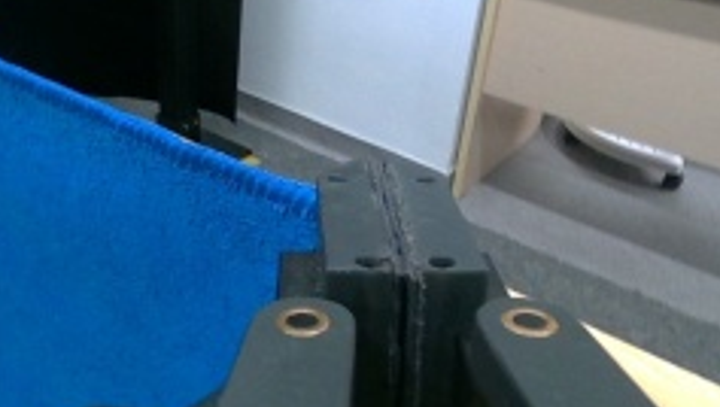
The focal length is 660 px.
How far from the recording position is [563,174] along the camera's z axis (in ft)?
6.532

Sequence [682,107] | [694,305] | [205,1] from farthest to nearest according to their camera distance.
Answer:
[205,1] > [694,305] > [682,107]

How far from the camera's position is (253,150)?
192.6cm

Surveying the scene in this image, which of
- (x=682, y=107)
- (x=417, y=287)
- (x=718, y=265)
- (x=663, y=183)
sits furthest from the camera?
(x=663, y=183)

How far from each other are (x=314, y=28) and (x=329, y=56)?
0.089 metres

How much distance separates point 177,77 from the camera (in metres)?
1.811

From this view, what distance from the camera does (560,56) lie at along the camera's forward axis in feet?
4.984

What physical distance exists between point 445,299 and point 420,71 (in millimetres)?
1681

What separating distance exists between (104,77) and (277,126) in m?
0.545

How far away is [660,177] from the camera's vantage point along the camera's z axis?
2014mm

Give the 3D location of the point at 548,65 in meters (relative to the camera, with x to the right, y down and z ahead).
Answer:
(0.434, -0.322, 1.547)

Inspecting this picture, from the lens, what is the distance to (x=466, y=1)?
1.565 m

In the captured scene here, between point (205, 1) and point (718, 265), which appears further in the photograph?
point (205, 1)

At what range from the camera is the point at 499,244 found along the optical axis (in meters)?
1.653

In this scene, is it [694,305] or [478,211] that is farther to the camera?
[478,211]

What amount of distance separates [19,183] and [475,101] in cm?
156.3

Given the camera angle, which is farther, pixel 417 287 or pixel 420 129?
pixel 420 129

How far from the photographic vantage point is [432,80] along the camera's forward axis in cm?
170.8

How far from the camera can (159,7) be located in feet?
5.705

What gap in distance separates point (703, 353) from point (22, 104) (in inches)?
58.75

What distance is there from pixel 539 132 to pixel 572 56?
0.720 metres

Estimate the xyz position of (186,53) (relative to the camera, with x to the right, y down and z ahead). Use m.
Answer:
(-0.482, -0.418, 1.789)

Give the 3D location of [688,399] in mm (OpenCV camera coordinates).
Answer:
(235, 140, 496)
